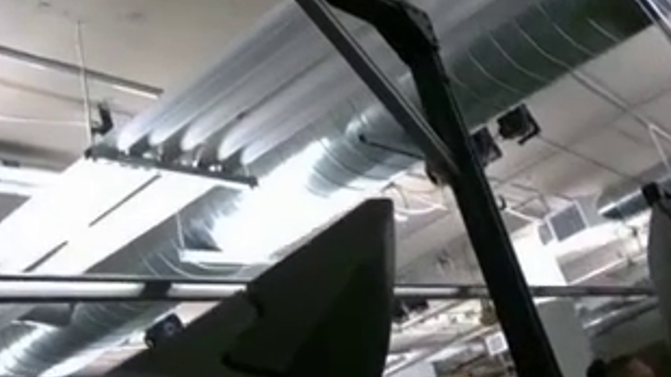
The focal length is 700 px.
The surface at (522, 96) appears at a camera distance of 2985 millimeters.
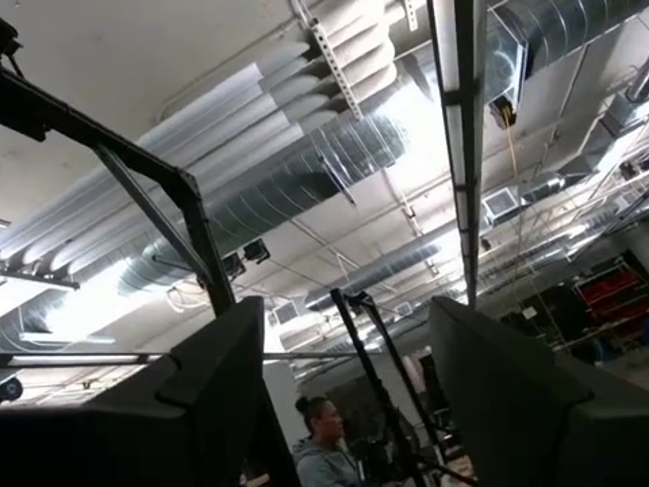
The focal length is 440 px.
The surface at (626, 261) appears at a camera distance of 5374 millimeters.
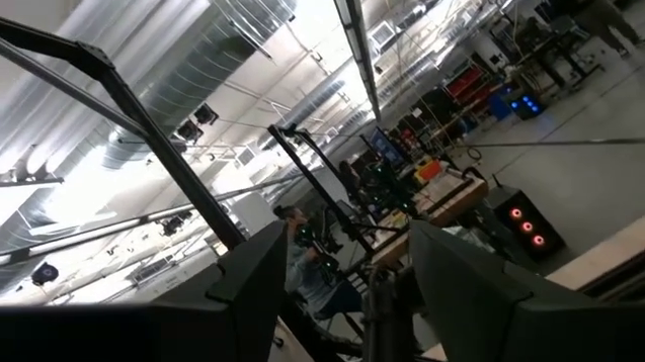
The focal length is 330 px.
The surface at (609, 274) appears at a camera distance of 596 millimeters.
